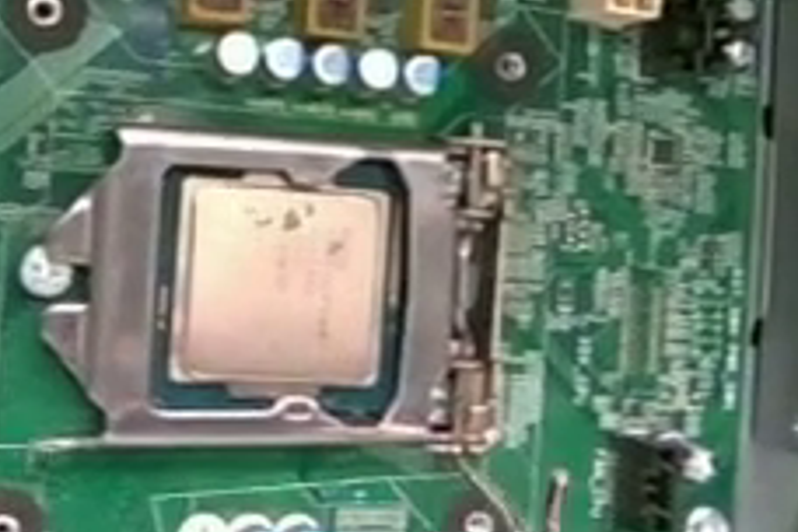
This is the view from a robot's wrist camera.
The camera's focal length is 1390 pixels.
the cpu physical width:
0.03 metres
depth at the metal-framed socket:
0.20 metres
